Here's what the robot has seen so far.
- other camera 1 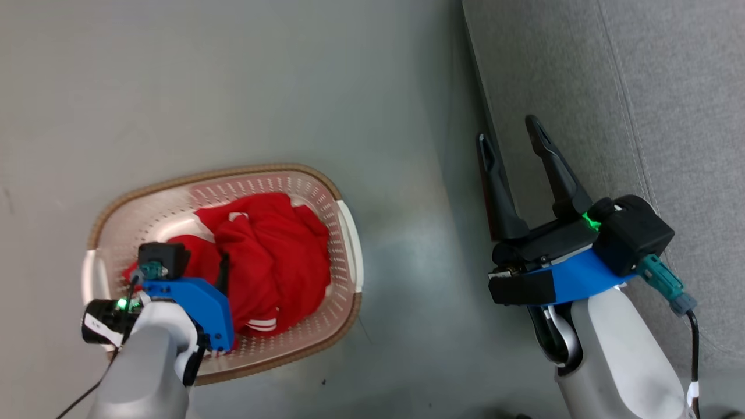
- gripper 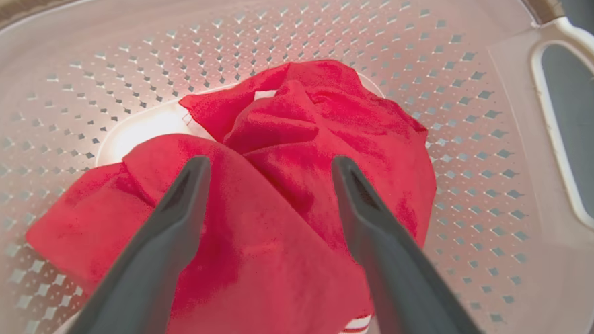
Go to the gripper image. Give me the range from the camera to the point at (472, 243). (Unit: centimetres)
22.8cm
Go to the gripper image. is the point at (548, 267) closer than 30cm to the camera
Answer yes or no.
yes
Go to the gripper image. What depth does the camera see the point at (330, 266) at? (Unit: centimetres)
14.1cm
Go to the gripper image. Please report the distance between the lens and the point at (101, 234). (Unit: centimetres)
15.3cm
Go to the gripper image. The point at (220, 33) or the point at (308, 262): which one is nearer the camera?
the point at (308, 262)
